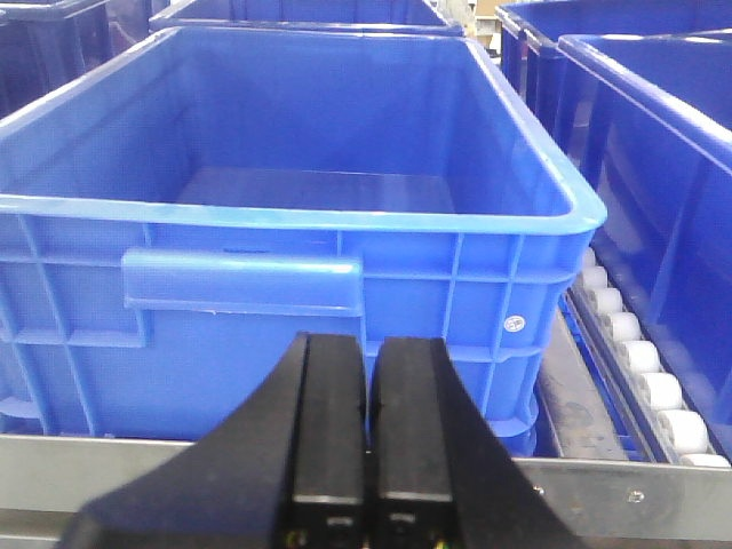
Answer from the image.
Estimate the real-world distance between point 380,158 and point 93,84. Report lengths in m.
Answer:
approx 0.325 m
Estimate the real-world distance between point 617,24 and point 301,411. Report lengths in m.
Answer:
approx 0.889 m
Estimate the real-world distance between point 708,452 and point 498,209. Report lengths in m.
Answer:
approx 0.201 m
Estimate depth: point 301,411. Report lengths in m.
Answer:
Its depth is about 0.097 m.
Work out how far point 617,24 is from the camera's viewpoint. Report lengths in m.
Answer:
0.816 m from the camera.
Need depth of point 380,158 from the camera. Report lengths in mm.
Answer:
It's 653 mm away.
